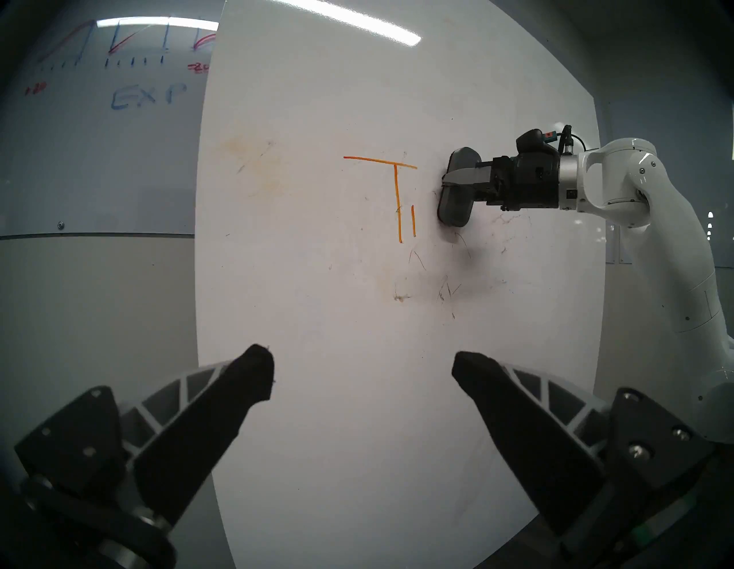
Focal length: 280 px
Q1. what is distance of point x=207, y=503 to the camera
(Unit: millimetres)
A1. 784

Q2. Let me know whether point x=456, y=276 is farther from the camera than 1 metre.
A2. no

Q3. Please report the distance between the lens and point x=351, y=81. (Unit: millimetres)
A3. 354

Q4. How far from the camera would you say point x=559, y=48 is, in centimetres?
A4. 148.4

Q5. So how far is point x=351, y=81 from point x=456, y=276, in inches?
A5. 13.5

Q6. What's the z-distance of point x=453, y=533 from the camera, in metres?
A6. 0.541

